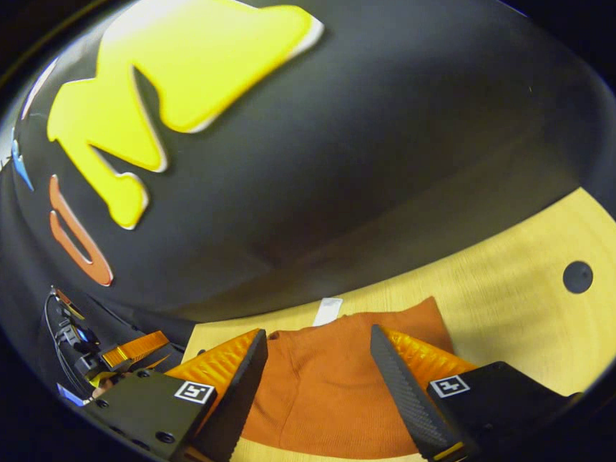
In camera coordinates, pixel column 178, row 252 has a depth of 12.2 inches.
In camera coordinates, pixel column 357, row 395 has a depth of 9.4 inches.
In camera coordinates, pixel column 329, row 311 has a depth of 16.4 inches.
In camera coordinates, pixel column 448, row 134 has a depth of 6.5 inches.
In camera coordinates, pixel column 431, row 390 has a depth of 2.2 inches.
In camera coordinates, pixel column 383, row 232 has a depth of 10.7 inches.
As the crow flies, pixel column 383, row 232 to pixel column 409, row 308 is 6.2 inches.
